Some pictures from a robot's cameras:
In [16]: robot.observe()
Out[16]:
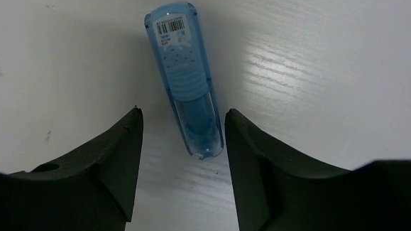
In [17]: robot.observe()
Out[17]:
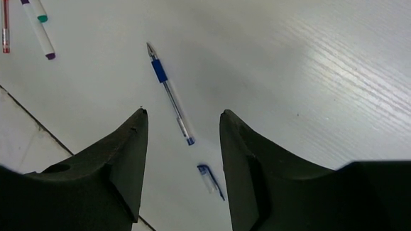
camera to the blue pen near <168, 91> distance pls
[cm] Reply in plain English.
The z-distance from the camera to the blue pen near <168, 91> is 35 centimeters.
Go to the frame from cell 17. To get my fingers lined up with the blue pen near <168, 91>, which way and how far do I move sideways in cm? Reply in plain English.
The lateral offset of the blue pen near <168, 91> from the gripper fingertips is 2 centimeters left.
